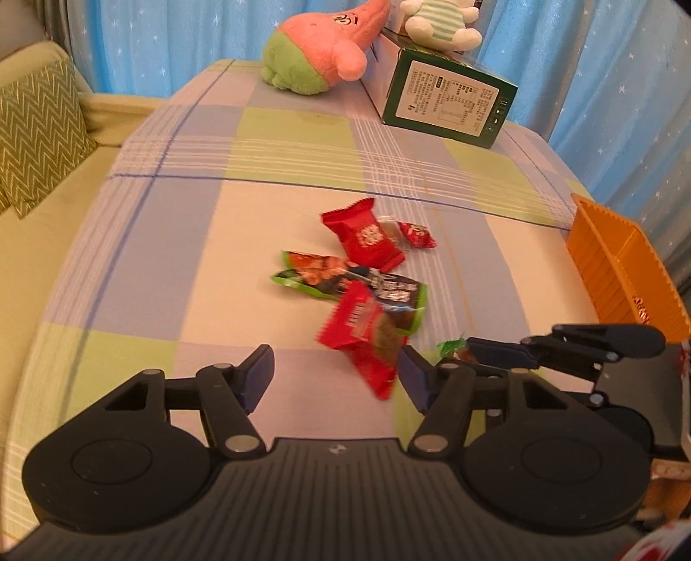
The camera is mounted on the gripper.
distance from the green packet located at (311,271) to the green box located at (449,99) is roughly 36.5 cm
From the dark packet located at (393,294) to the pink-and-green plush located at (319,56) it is 37.4 cm.
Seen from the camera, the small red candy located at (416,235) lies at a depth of 27.6 cm.
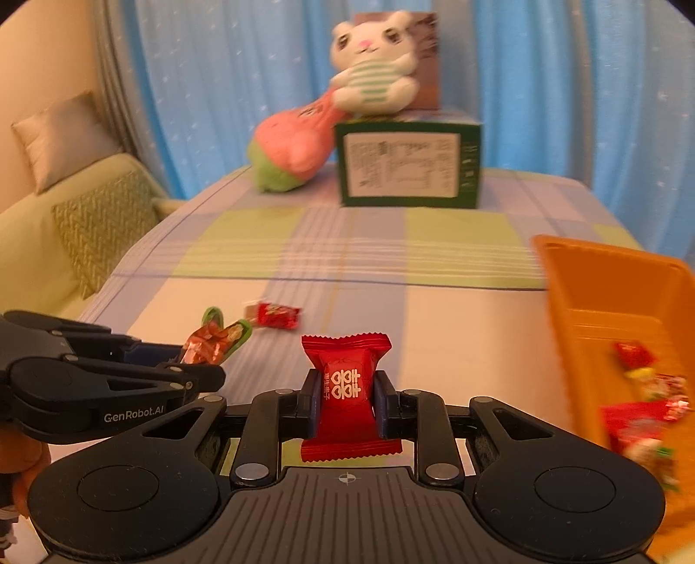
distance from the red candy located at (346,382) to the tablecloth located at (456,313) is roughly 18.6 cm
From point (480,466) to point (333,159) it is 67.5 cm.
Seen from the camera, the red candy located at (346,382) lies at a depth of 13.0 cm.
